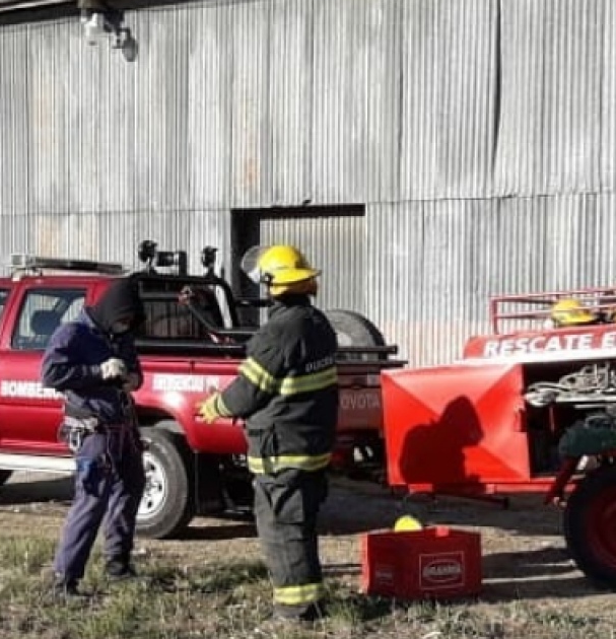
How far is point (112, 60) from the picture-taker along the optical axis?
19.0 metres

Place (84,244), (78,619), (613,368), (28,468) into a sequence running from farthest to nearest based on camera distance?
(84,244) > (28,468) > (613,368) > (78,619)

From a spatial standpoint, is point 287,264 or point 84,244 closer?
point 287,264

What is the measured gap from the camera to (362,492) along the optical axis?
12604mm

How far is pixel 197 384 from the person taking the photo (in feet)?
32.1

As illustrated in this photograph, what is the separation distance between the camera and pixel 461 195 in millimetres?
16418

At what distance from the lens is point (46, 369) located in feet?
25.5

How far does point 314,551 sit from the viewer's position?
7.16 meters

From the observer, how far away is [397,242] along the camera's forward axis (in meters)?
16.9

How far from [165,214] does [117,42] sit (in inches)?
92.2

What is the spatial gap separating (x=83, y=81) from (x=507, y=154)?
6.17 meters

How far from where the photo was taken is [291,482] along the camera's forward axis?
717 cm

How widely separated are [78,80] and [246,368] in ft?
42.0

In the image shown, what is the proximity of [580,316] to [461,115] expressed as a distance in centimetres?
765

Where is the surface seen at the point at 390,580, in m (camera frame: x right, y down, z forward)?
(0.43, 1.36, 7.58)

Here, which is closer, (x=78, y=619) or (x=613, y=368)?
(x=78, y=619)

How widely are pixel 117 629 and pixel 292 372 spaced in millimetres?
1502

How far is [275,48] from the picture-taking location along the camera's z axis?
17.7 meters

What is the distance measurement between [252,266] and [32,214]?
514 cm

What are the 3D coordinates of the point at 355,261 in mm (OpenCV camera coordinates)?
(569, -696, 17481)

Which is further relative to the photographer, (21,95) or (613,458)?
(21,95)

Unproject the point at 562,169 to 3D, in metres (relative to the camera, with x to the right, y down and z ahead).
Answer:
(2.72, -1.59, 15.70)

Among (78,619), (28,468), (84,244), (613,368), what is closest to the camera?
(78,619)
